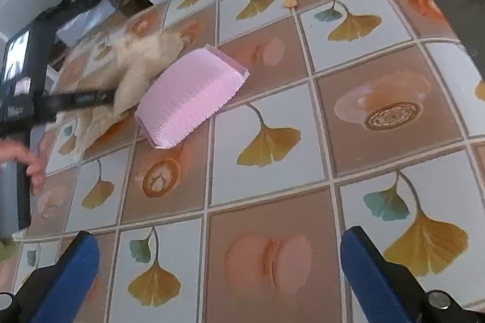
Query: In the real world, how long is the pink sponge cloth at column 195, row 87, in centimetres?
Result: ~10.9 centimetres
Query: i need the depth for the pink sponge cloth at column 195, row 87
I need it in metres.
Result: ~0.295 metres
